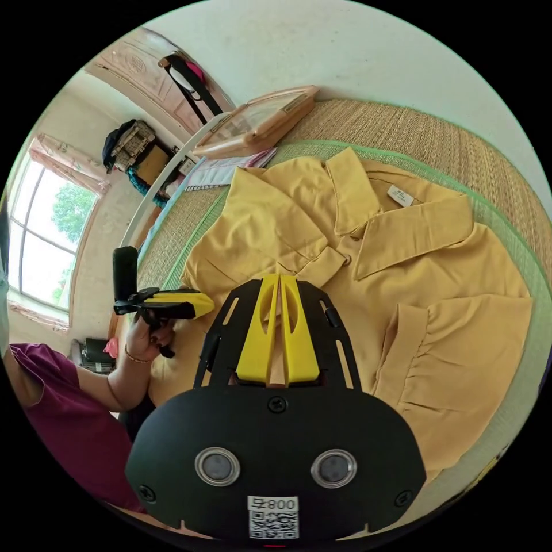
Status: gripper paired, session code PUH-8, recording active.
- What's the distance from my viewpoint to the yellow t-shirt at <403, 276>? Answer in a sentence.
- Looking through the camera, the yellow t-shirt at <403, 276> is about 17.0 cm away.
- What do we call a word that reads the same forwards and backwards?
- A word that reads the same in both directions is called a palindrome.
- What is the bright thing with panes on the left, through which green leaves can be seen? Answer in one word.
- Window
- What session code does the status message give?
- PUH-8
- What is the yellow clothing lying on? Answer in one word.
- Mat
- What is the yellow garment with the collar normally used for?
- wearing on the upper body
